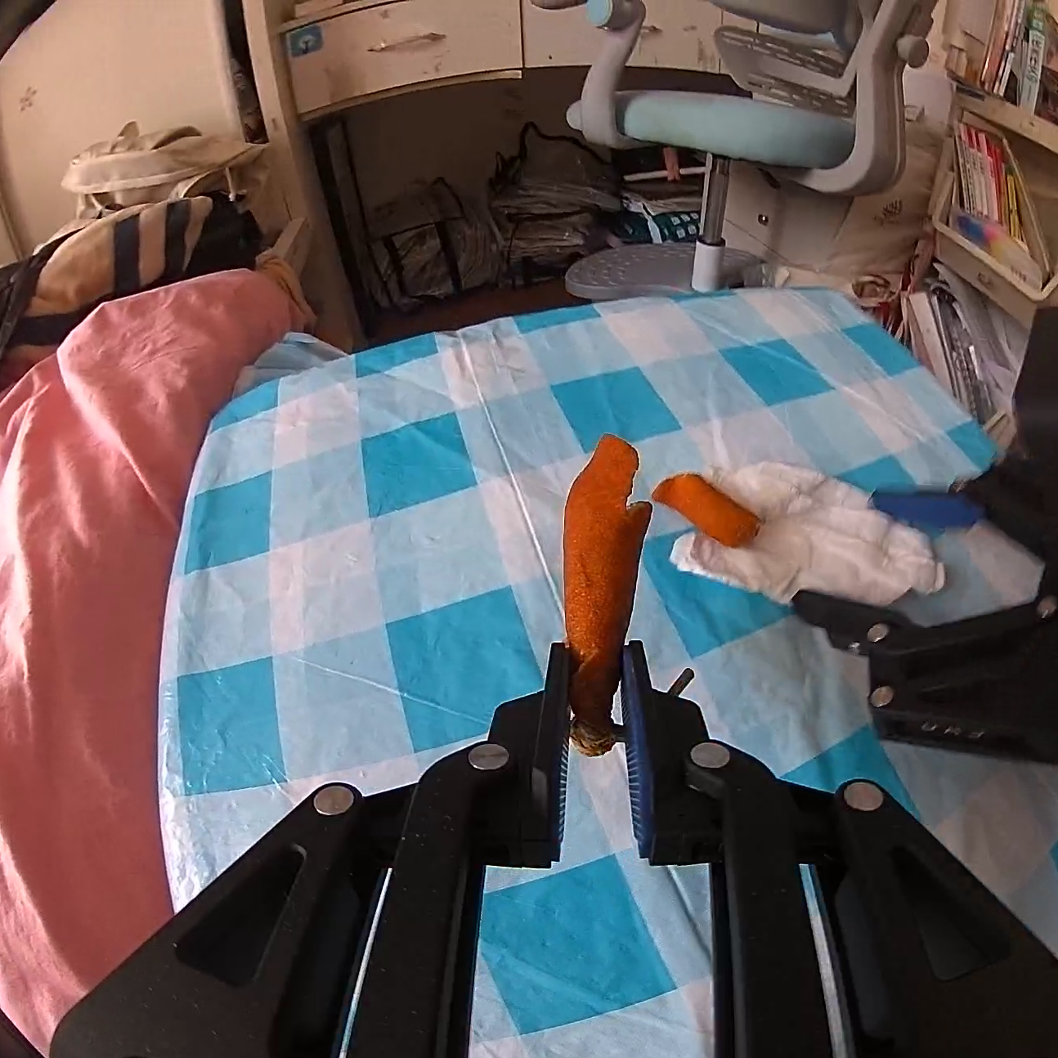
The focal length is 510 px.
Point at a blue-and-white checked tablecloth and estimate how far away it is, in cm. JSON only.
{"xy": [429, 459], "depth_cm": 24.3}
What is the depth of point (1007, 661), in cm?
10.8
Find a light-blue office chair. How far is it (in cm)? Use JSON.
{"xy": [740, 123], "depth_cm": 41.4}
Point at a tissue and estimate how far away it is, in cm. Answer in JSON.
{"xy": [822, 540], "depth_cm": 20.4}
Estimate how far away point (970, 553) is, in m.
0.208
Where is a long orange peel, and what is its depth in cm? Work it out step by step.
Location: (601, 557)
Endpoints: (562, 589), (633, 601)
Span in pixels = √((633 − 562)² + (601 − 589)²) = 72 px
Real span ≈ 1.9 cm
Depth = focal length × real span / span in pixels = 510 × 1.9 / 72 = 13.5 cm
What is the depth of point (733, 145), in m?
0.433
